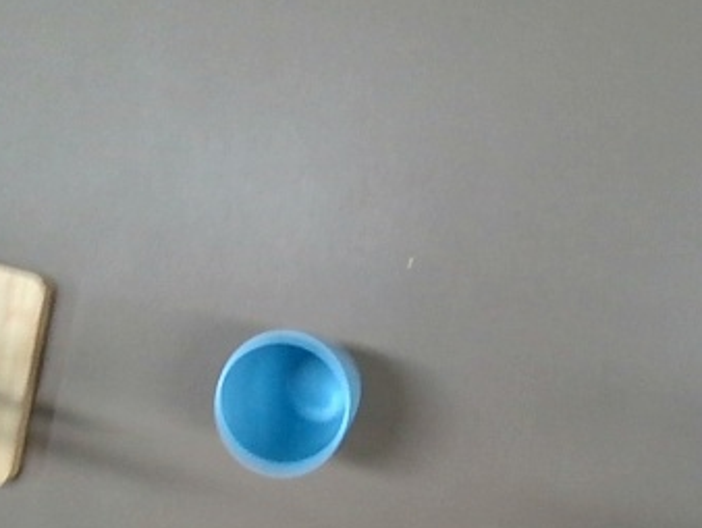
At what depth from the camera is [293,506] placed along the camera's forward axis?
55.1cm

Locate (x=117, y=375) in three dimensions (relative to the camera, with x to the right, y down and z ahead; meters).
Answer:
(-0.169, 0.081, 0.577)

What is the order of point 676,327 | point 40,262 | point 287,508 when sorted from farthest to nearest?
1. point 40,262
2. point 287,508
3. point 676,327

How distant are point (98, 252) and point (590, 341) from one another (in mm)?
348

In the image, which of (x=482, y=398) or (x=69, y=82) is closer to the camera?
(x=482, y=398)

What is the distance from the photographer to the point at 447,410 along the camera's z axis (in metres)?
0.54

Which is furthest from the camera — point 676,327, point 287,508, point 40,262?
point 40,262

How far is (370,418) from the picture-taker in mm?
545

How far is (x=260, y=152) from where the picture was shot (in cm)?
56.5

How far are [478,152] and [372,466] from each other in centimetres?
22.2

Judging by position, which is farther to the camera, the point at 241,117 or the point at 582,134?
the point at 241,117

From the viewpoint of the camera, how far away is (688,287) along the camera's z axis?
0.51 metres

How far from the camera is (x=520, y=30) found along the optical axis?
539 millimetres

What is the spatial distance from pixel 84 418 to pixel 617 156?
1.353 ft

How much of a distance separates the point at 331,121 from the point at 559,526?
0.31 m

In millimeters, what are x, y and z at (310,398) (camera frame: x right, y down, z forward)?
(-28, 93, 550)

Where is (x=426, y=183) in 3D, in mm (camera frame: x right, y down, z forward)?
(50, -52, 545)

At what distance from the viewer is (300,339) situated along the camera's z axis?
477 mm

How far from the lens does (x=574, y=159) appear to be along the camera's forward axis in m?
0.53

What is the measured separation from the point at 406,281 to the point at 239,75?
0.18 m

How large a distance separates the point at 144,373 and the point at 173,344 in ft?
0.10

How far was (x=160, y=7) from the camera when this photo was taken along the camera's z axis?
582mm

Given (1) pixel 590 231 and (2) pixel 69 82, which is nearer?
(1) pixel 590 231
